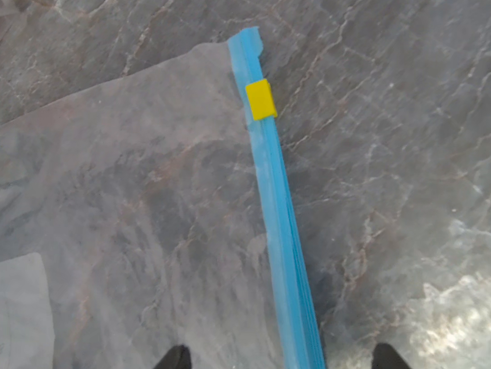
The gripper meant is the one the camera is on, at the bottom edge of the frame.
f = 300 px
<question>How much should the claw move across and up or down to aim at the yellow slider? Round it.</question>
<answer>Go 0 cm to the left and 6 cm up.</answer>
<question>Ignoring left-right and up-down, how far ahead of the fingers along the gripper's axis is the yellow slider? Round it.</question>
<answer>7 cm or so.</answer>
